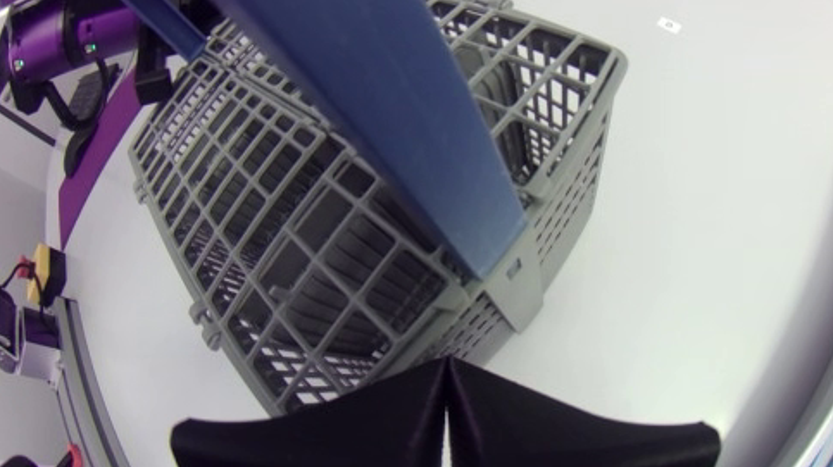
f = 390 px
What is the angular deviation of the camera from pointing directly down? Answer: approx. 29 deg
